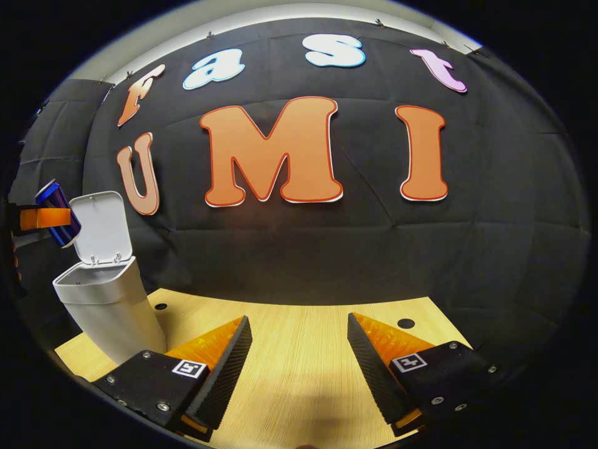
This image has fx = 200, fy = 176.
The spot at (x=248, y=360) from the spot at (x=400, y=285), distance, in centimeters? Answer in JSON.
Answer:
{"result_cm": 49.7}
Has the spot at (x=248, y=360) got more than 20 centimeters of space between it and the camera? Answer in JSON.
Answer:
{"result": true}
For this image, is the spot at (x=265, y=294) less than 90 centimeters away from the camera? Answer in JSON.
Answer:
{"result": true}
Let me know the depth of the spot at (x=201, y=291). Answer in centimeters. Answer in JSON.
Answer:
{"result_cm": 62.6}
